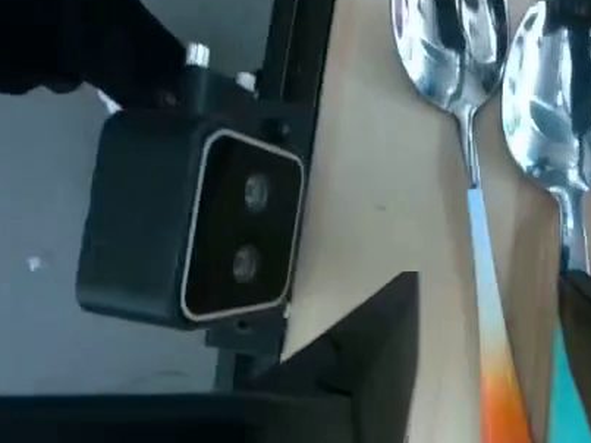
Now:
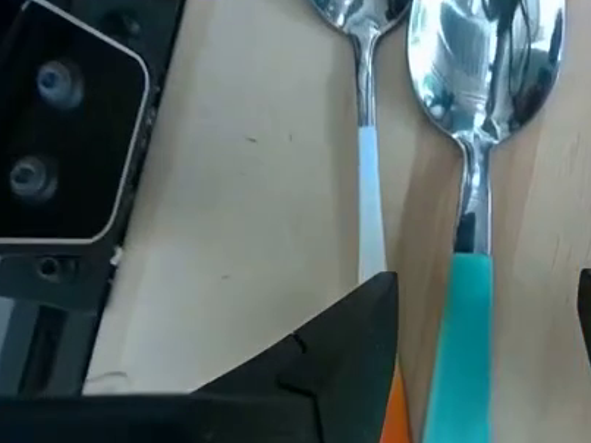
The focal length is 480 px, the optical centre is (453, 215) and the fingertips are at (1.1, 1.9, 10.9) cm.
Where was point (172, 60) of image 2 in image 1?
[313, 151]
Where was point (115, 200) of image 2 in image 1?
[289, 270]
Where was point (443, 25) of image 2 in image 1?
[534, 118]
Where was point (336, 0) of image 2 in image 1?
[441, 93]
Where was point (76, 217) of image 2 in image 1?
[267, 287]
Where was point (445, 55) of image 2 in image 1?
[538, 137]
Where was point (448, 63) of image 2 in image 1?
[541, 141]
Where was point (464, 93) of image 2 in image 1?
[556, 154]
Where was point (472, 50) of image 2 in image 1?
[561, 130]
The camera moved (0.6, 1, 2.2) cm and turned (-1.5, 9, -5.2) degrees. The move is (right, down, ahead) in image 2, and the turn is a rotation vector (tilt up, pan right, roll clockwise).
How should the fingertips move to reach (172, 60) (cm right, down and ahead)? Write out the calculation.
Same point in image 1: (313, 151)
Lens distortion: small
Corrected for the turn = (313, 151) rotated by (1.5, -9, 5.2) degrees = (233, 117)
Shift in x = 233 - 172 = 61 px
Pixels from centre = 233 - 453 = -220 px
Depth = (focal length * move right - pixels from centre * move ahead) / shift = (480 * 0.6 - (-220) * 2.2) / 61 = (288 - (-484)) / 61 = 772 / 61 = 12.7 cm
Right of the camera = (x - centre x) * depth / focal length = (172 - 453) * 12.7 / 480 = -7.4 cm
Down from the camera = (y - centre y) * depth / focal length = (60 - 215) * 12.7 / 480 = -4.1 cm
From the fingertips = (right, down, depth) - fingertips = (-7.4, -4.1, 12.7) - (1.1, 1.9, 10.9) = (-8.5, -6.0, 1.8) cm
Would the fingertips close on that exact spot? no
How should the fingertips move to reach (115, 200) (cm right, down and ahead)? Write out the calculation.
Same point in image 1: (289, 270)
Lens distortion: small
Corrected for the turn = (289, 270) rotated by (1.5, -9, 5.2) degrees = (196, 241)
Shift in x = 196 - 115 = 81 px
Pixels from centre = 196 - 453 = -257 px
Depth = (focal length * move right - pixels from centre * move ahead) / shift = (480 * 0.6 - (-257) * 2.2) / 81 = (288 - (-565.4)) / 81 = 853.4 / 81 = 10.5 cm
Right of the camera = (x - centre x) * depth / focal length = (115 - 453) * 10.5 / 480 = -7.4 cm
Down from the camera = (y - centre y) * depth / focal length = (200 - 215) * 10.5 / 480 = -0.3 cm
From the fingertips = (right, down, depth) - fingertips = (-7.4, -0.3, 10.5) - (1.1, 1.9, 10.9) = (-8.5, -2.2, -0.4) cm
Would the fingertips close on that exact spot? no
